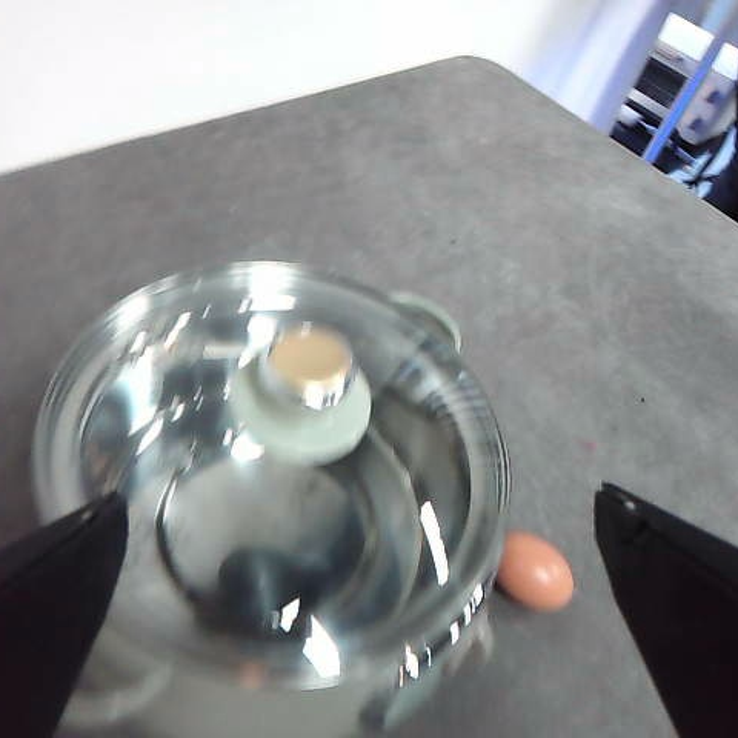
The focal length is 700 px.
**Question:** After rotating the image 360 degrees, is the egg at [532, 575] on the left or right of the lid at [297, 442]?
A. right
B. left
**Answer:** A

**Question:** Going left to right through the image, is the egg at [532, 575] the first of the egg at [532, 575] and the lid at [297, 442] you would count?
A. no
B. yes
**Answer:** A

